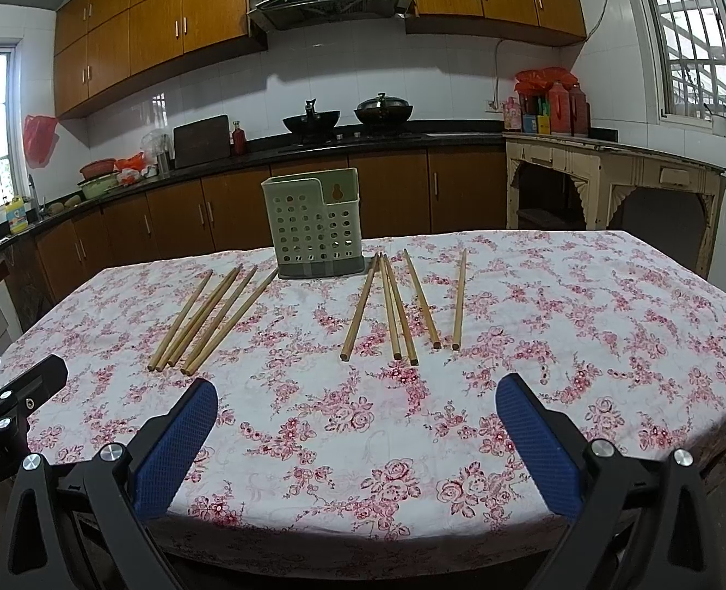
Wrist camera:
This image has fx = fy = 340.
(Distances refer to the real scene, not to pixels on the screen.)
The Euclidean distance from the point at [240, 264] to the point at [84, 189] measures 2.25 m.
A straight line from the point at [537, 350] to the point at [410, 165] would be 1.40 m long.
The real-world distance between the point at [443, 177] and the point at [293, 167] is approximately 0.74 m.
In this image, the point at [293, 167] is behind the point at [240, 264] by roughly 0.96 m.
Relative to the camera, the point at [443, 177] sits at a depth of 1.54 m.
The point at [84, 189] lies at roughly 1.71 m from the camera.
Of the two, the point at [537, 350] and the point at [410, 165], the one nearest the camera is the point at [537, 350].
